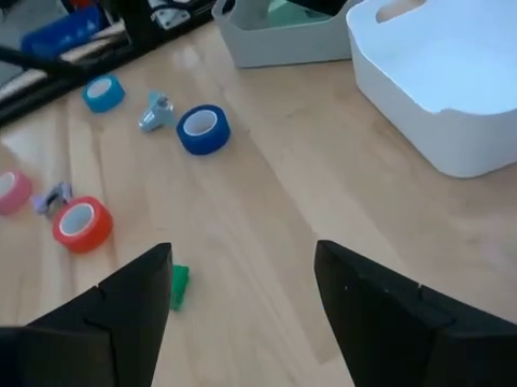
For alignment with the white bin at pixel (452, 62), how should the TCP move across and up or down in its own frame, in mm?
Move the gripper 247mm right and 59mm up.
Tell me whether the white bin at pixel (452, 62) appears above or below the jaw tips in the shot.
The white bin at pixel (452, 62) appears above the jaw tips in the shot.
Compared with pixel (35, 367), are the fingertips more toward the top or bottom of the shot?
The fingertips are closer to the top edge than pixel (35, 367).
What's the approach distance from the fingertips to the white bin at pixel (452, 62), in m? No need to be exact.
Something like 0.30m.
